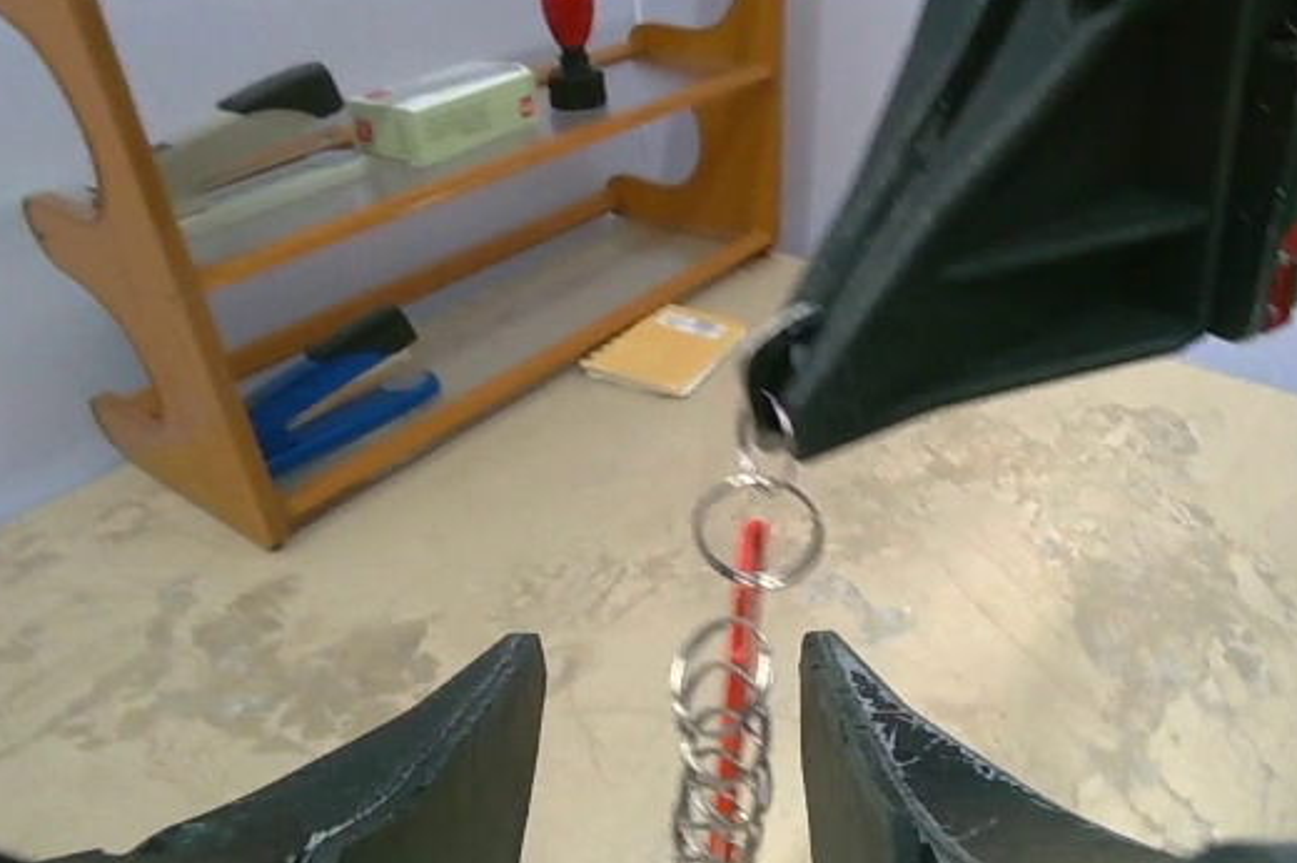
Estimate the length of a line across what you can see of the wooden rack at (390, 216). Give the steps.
Actual size: about 52.0 cm
Opposite edges: (27, 218), (776, 214)
Size in the image = sqrt((776 - 27)^2 + (218 - 214)^2) = 749 px
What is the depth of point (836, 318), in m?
0.159
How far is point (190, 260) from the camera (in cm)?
43.5
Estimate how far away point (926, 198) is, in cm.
15.3
